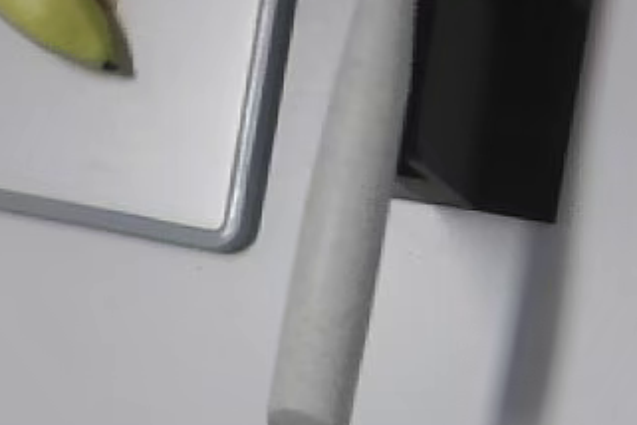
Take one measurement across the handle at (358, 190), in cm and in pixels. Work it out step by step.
Real span ≈ 1.8 cm
Edges: (313, 182), (389, 196)
Apparent span = √((389 − 313)² + (196 − 182)²) = 77 px
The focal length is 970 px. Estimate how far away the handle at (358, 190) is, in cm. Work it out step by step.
Distance = focal length × real span ÷ apparent span = 970 × 1.8 ÷ 77 = 22.7 cm
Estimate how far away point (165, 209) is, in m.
0.373
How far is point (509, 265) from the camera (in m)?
0.361
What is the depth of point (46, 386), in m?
0.389
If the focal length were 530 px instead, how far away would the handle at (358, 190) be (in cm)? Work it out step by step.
Distance = focal length × real span ÷ apparent span = 530 × 1.8 ÷ 77 = 12.4 cm
